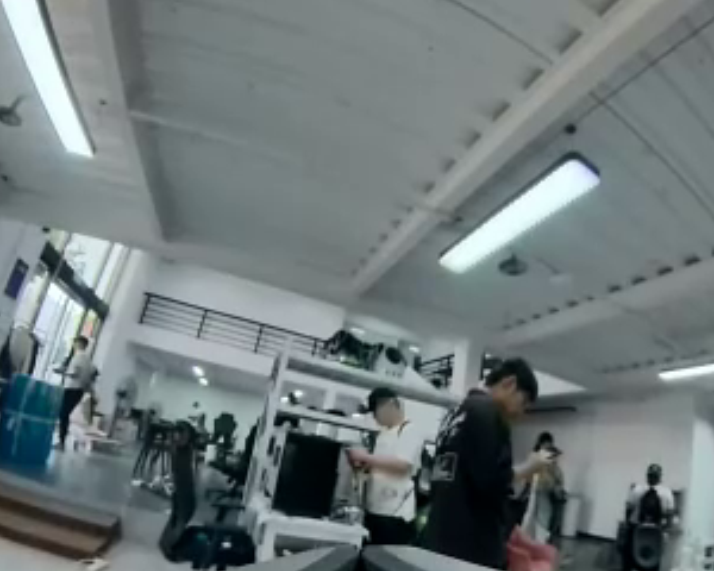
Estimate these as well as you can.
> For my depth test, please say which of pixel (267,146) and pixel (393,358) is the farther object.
Pixel (393,358).
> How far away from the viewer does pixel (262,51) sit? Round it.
Around 1.7 meters.
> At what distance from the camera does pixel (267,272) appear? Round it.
Around 3.5 meters.
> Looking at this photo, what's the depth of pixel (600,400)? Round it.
Around 5.0 meters.
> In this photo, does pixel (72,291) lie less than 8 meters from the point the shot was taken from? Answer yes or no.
Yes.
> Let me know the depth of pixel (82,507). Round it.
Around 2.1 meters.
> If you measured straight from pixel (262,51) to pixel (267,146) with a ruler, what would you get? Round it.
Around 0.7 meters.
